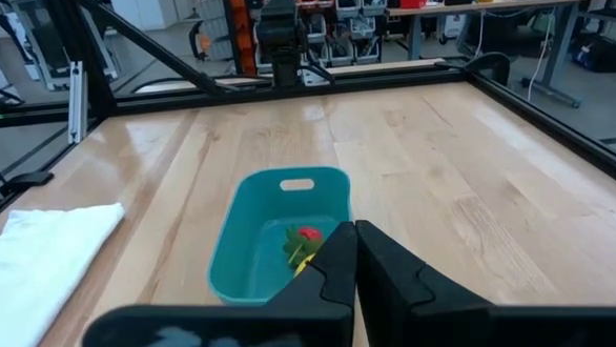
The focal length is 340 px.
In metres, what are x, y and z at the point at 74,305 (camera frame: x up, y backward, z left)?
(-0.113, -0.296, 0.200)

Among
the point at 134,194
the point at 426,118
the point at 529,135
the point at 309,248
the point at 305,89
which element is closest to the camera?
the point at 309,248

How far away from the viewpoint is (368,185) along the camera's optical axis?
411 millimetres

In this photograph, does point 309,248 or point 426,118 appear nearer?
point 309,248

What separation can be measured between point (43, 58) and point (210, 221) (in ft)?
10.120

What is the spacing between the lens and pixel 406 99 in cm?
64.0

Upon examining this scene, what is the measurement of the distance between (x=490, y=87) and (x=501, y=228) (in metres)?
0.393

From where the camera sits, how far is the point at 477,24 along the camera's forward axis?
2579 millimetres

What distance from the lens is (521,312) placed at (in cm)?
3.3

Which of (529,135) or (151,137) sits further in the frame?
(151,137)

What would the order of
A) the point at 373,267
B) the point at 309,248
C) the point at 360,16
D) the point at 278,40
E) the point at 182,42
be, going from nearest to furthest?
the point at 373,267
the point at 309,248
the point at 278,40
the point at 360,16
the point at 182,42

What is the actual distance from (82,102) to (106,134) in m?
0.068

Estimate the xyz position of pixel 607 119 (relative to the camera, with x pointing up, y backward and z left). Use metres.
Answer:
(0.393, -2.382, -2.171)

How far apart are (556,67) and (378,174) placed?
10.521 ft

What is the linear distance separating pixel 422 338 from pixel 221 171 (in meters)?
0.439

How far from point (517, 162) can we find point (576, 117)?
8.792ft

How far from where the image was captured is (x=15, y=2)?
260.7 centimetres

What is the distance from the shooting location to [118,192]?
1.456 feet

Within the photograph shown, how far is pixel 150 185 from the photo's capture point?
45.3 cm

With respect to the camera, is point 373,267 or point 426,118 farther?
point 426,118

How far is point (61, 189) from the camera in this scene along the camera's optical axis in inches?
18.10

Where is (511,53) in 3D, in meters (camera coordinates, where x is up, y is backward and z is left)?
(0.979, -2.707, -1.655)

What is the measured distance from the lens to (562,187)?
372 mm
